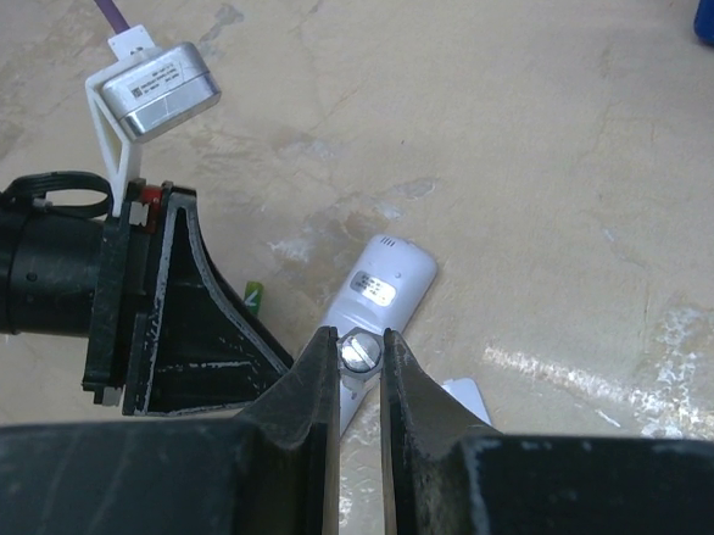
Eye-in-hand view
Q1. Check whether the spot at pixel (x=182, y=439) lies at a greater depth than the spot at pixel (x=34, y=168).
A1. nope

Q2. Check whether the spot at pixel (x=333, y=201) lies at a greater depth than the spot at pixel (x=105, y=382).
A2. yep

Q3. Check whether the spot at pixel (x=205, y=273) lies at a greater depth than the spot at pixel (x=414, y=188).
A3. nope

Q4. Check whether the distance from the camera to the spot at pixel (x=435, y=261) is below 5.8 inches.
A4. nope

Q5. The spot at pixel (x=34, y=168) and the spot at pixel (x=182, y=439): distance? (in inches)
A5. 19.1 inches

